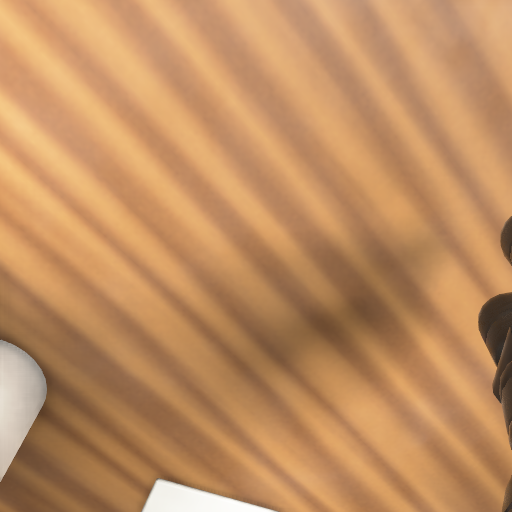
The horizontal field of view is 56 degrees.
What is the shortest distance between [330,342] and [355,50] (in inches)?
4.94

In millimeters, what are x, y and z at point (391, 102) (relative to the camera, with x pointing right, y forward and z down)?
(51, 183, -58)

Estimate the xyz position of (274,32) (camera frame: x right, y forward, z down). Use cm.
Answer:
(0.7, 17.2, -8.0)

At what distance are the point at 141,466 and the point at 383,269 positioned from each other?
6.35 inches

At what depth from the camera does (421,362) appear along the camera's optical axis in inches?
9.10

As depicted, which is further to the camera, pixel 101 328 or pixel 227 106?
pixel 101 328

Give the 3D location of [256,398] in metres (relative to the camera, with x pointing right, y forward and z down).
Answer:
(0.000, 0.237, 0.070)

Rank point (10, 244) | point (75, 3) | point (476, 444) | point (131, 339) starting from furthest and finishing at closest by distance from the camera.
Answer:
point (476, 444)
point (131, 339)
point (10, 244)
point (75, 3)

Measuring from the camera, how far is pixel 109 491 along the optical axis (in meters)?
0.26

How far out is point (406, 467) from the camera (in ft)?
0.85

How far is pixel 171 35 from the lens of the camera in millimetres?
172

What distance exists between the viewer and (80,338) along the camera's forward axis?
22.0 centimetres

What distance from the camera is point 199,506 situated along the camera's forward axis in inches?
10.29

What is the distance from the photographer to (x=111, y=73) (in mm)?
176

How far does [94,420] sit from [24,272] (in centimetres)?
8.4

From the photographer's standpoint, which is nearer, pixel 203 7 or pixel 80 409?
pixel 203 7

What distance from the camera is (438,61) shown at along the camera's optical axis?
0.583 feet

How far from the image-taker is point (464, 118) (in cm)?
18.6

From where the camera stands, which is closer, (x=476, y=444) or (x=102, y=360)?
(x=102, y=360)

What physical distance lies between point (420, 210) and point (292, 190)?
2.14 inches

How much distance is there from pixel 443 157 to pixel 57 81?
15.0 cm

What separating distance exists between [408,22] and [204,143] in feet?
0.28

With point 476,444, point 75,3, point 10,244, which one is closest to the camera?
point 75,3
